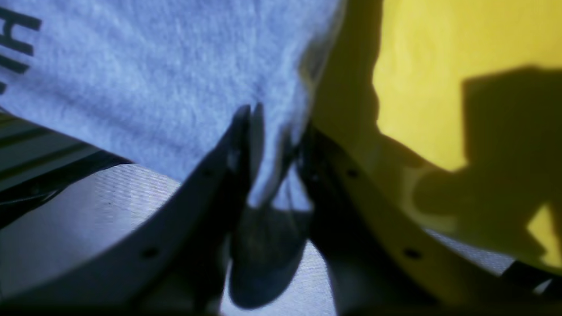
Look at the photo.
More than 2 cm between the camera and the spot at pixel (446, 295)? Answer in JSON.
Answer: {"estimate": true}
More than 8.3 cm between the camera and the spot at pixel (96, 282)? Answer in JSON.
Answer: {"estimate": false}
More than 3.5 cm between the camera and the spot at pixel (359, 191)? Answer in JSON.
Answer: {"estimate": true}
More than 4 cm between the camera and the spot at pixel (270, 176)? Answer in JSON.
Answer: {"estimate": true}
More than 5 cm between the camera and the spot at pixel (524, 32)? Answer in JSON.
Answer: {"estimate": true}
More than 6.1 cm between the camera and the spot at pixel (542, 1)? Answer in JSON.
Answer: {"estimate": true}
